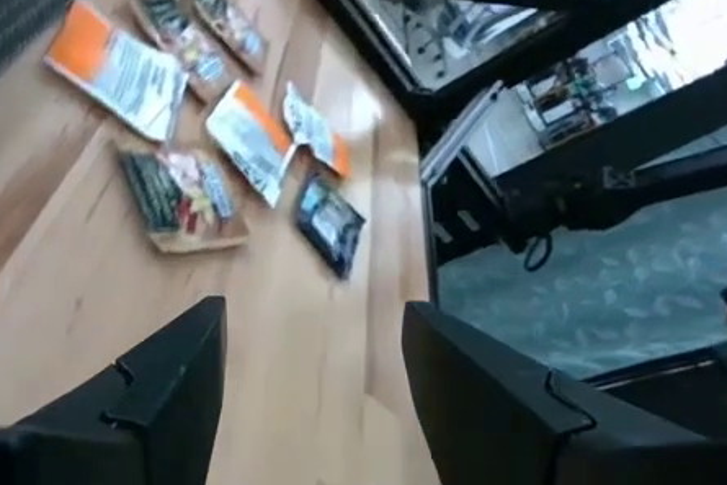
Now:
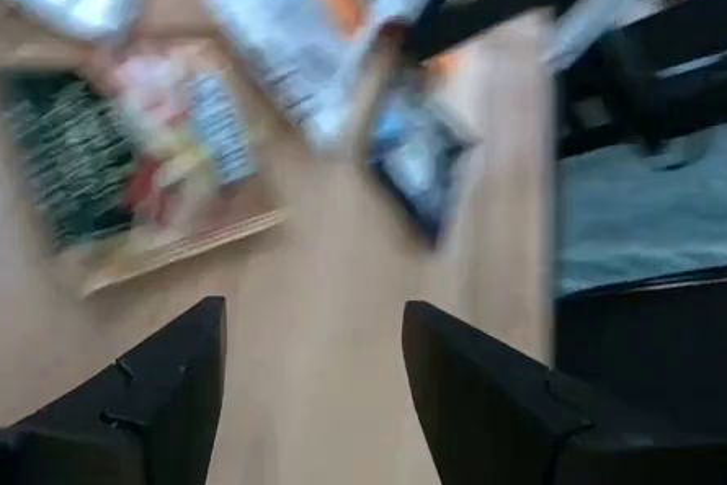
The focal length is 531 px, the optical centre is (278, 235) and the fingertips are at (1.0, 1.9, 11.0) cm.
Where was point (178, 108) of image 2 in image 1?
[195, 178]
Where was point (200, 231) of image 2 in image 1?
[209, 238]
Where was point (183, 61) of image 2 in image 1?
[197, 157]
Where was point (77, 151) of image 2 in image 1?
[155, 190]
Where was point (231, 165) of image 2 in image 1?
[222, 209]
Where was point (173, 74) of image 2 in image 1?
[193, 162]
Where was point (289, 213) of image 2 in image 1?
[252, 239]
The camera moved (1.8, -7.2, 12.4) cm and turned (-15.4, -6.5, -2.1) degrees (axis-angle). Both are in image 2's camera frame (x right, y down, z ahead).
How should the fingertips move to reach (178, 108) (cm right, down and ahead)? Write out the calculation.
In image 1: (195, 178)
Lens distortion: small
Without the rotation = (195, 178) rotated by (15.4, 6.5, 2.1) degrees = (258, 25)
Shift in y = 25 - 108 = -83 px
Pixels from centre = 25 - 235 = -210 px
Depth = (focal length × move down - pixels from centre × move ahead) / shift = (531 × (-7.2) - (-210) × 12.4) / (-83) = (-3823.2 - (-2604)) / (-83) = -1219.2 / (-83) = 14.7 cm
Right of the camera = (x - centre x) × depth / focal length = (178 - 278) × 14.7 / 531 = -2.8 cm
Down from the camera = (y - centre y) × depth / focal length = (108 - 235) × 14.7 / 531 = -3.5 cm
From the fingertips = (right, down, depth) - fingertips = (-2.8, -3.5, 14.7) - (1.0, 1.9, 11.0) = (-3.8, -5.4, 3.7) cm
Between the fingers? no
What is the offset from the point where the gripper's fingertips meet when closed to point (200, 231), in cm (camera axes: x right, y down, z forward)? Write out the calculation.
In image 1: (209, 238)
Lens distortion: small
Without the rotation = (209, 238) rotated by (15.4, 6.5, 2.1) degrees = (271, 91)
Shift in y = 91 - 231 = -140 px
Pixels from centre = 91 - 235 = -144 px
Depth = (focal length × move down - pixels from centre × move ahead) / shift = (531 × (-7.2) - (-144) × 12.4) / (-140) = (-3823.2 - (-1785.6)) / (-140) = -2037.6 / (-140) = 14.6 cm
Right of the camera = (x - centre x) × depth / focal length = (200 - 278) × 14.6 / 531 = -2.1 cm
Down from the camera = (y - centre y) × depth / focal length = (231 - 235) × 14.6 / 531 = -0.1 cm
From the fingertips = (right, down, depth) - fingertips = (-2.1, -0.1, 14.6) - (1.0, 1.9, 11.0) = (-3.1, -2.0, 3.6) cm
Between the fingers? no
